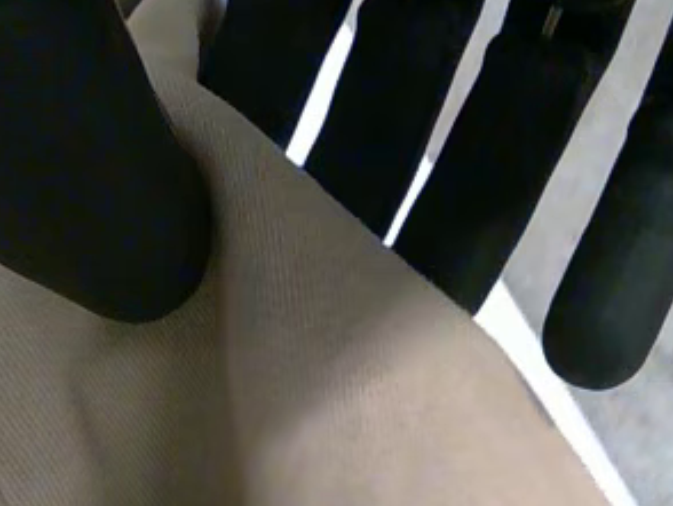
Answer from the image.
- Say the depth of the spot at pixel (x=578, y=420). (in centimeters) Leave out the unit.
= 58.1
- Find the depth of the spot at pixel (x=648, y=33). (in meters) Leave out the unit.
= 0.572
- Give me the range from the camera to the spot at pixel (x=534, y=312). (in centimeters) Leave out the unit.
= 60.9
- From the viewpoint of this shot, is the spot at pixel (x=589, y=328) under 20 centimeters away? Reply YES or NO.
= YES
